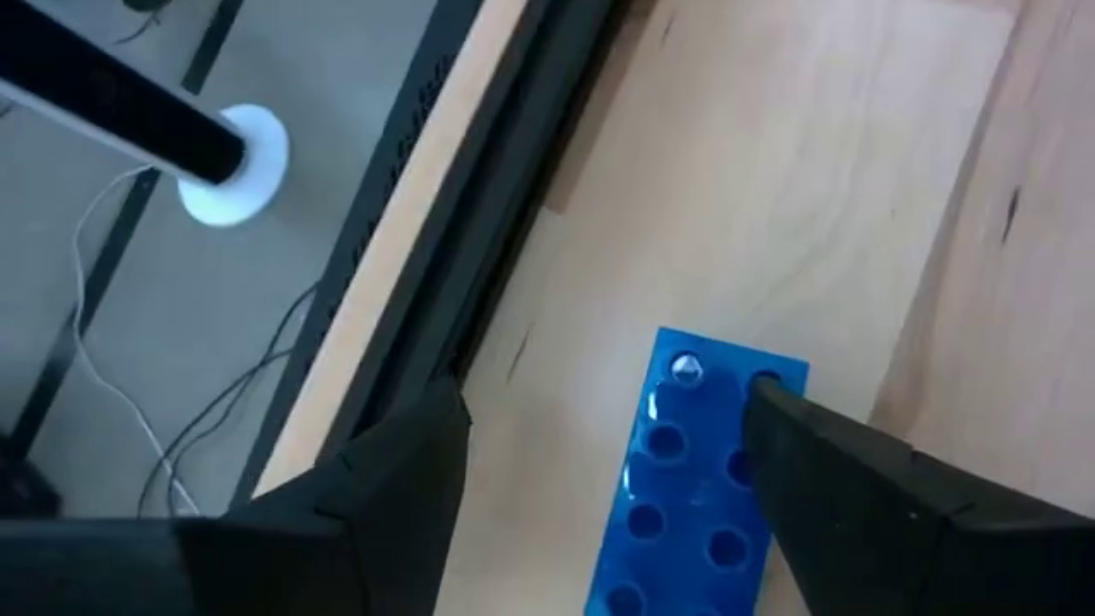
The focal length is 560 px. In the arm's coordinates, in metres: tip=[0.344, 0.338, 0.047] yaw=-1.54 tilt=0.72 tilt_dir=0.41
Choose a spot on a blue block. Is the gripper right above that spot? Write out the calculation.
Blue block: pixel (686, 533)
Where the gripper would land: (627, 422)
Error right in the image ≈ 0.013 m
Error up in the image ≈ -0.022 m
Image right, in the arm's axes = (cos(yaw), sin(yaw)) = (cos(-1.54), sin(-1.54)) = (0.031, -1.000)
Image up, in the arm's axes = (-sin(yaw), cos(yaw)) = (1.000, 0.031)
Move = error right × image right + error up × image up = 0.013 × (0.031, -1.000) + (-0.022) × (1.000, 0.031) = (-0.022, -0.014) m
Target = tip + move = (0.344, 0.338) + (-0.022, -0.014) = (0.322, 0.324) m
Length of the move = √((-0.022)² + (-0.014)²) = 0.026 m
Lined up (within 0.02 m)? 0.026 ≥ 0.02, so no
